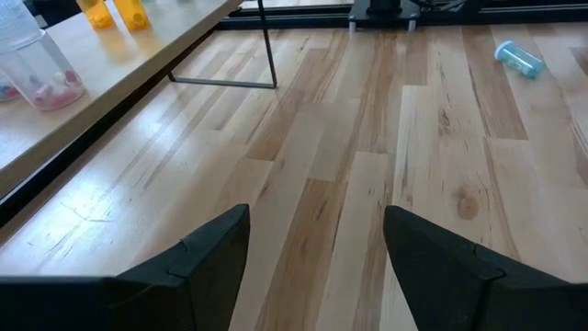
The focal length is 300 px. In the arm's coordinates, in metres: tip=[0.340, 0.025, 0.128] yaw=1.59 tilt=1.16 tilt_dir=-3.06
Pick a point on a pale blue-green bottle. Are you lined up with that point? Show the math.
Pale blue-green bottle: at (511, 54)
Going straight down, the gripper lands: below the image
Offset right in the image ≈ 0.271 m
Offset up in the image ≈ 0.336 m
Image right, in the arm's axes = (cos(yaw), sin(yaw)) = (cos(1.59), sin(1.59)) = (-0.019, 1.000)
Image up, in the arm's axes = (-sin(yaw), cos(yaw)) = (-1.000, -0.019)
Move = offset right × image right + offset up × image up = 0.271 × (-0.019, 1.000) + 0.336 × (-1.000, -0.019) = (-0.341, 0.265) m
Goal = tip + move = (0.340, 0.025) + (-0.341, 0.265) = (-0.001, 0.290) m
Length of the move = √((-0.341)² + 0.265²) = 0.432 m
Lined up (within 0.02 m)? 0.432 ≥ 0.02, so no
